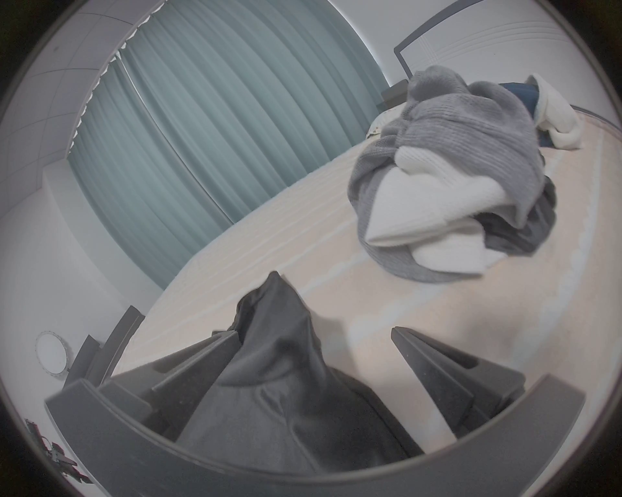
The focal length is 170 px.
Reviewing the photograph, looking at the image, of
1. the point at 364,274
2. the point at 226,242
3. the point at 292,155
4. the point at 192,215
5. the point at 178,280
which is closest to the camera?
the point at 364,274

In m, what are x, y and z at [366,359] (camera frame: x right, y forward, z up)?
(0.037, 0.096, -0.074)

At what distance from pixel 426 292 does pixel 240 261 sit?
0.384 m

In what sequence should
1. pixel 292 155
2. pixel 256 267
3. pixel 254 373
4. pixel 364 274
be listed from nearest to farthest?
pixel 254 373
pixel 364 274
pixel 256 267
pixel 292 155

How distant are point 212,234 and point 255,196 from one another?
1.974 feet

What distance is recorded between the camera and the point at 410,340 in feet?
0.235

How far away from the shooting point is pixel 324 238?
0.251 m

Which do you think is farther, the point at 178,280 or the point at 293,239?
the point at 178,280

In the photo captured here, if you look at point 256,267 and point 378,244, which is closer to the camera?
point 378,244

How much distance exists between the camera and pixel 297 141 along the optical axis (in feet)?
3.697

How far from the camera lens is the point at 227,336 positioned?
0.079 metres

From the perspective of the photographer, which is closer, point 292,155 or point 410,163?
point 410,163

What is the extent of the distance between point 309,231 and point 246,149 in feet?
3.983

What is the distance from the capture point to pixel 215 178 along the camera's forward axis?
1230 millimetres

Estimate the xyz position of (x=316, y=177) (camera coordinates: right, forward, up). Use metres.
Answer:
(0.024, 0.713, 0.317)

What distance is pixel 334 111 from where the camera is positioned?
3.373 ft

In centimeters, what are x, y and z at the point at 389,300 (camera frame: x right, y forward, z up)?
(6.2, 12.1, -4.1)

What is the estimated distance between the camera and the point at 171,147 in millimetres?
1035

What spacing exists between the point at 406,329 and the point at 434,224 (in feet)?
0.213

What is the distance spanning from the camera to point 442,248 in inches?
3.75

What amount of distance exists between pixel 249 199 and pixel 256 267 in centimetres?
120.9

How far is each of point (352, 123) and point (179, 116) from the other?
4.593 ft

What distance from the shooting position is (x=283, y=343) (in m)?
0.121
